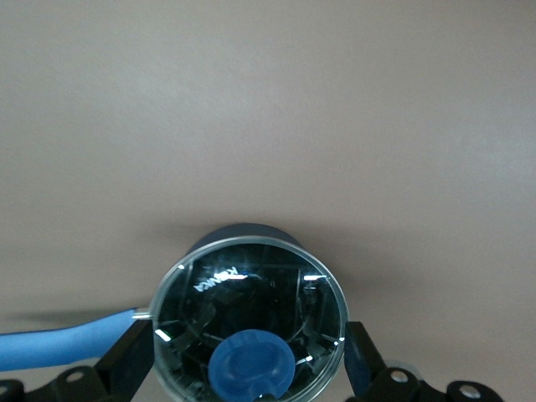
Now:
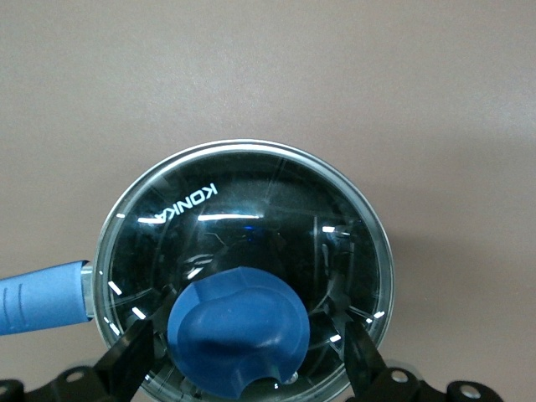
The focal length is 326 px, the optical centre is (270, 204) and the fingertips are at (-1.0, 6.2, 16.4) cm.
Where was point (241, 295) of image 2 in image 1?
[255, 346]
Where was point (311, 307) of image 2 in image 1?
[290, 337]
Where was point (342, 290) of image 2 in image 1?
[313, 328]
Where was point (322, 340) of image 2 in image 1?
[299, 359]
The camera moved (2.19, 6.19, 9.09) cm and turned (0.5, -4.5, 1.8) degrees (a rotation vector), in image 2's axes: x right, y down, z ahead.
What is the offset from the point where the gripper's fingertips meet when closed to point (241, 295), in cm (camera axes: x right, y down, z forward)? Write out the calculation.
Match in image 1: (255, 346)
Lens distortion: small
With the camera's turn undone = (255, 346) rotated by (-0.5, 4.5, -1.8) degrees = (285, 349)
Parallax in y = 349 - 295 = 54 px
Pixels from centre = 349 - 204 = 145 px
Depth = (focal length * move down - pixels from centre * move ahead) / parallax = (326 * 6.19 - 145 * 9.09) / 54 = (2017.94 - 1318.05) / 54 = 699.89 / 54 = 13.0 cm
Right of the camera = (x - centre x) * depth / focal length = (241 - 270) * 13.0 / 326 = -1.2 cm
Down from the camera = (y - centre y) * depth / focal length = (295 - 204) * 13.0 / 326 = 3.6 cm
Offset = (right, down, depth) - fingertips = (-1.2, 3.6, 13.0) - (-1.0, 6.2, 16.4) = (-0.2, -2.6, -3.4) cm
If I closed now, would that point be between the fingertips? no
